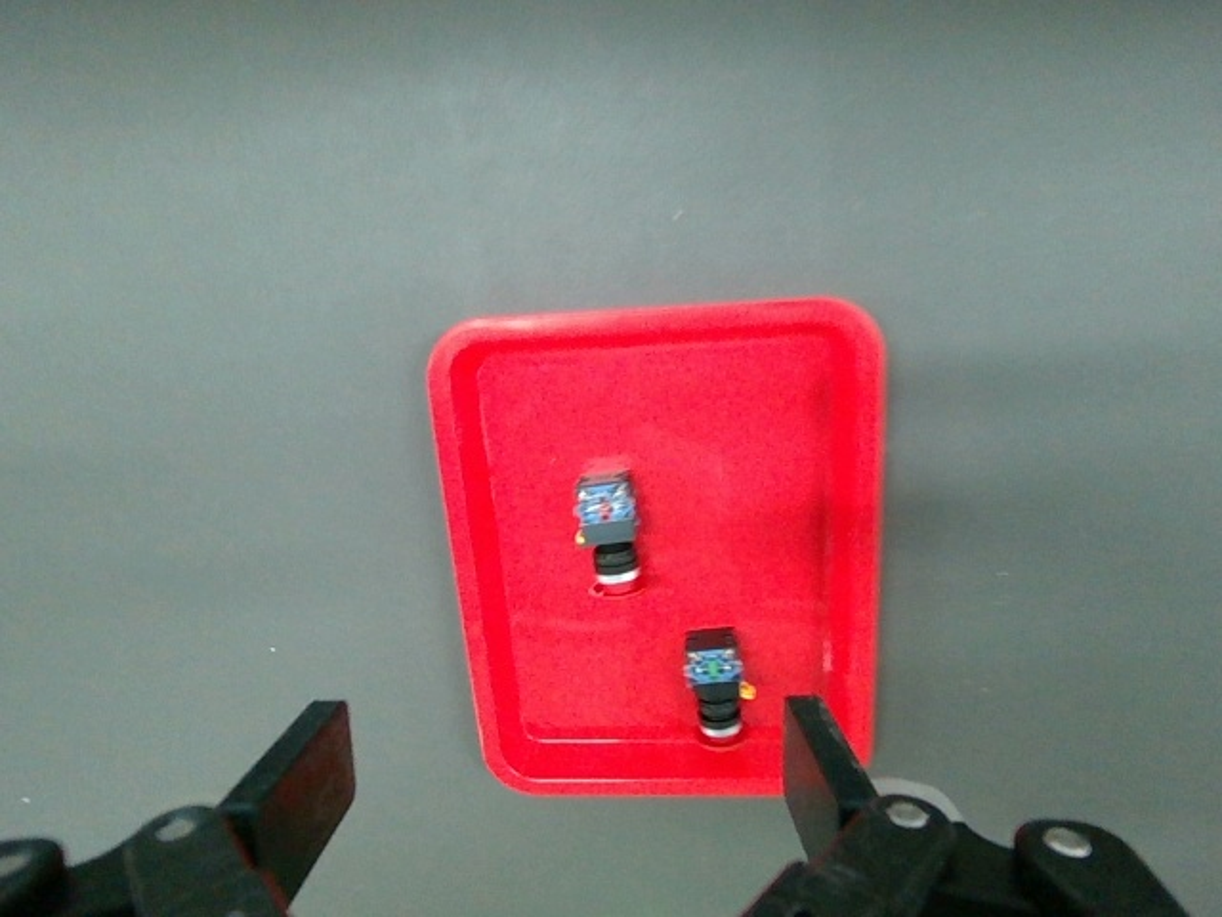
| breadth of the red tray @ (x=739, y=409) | 26.2 cm |
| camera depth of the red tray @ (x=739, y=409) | 45.0 cm |
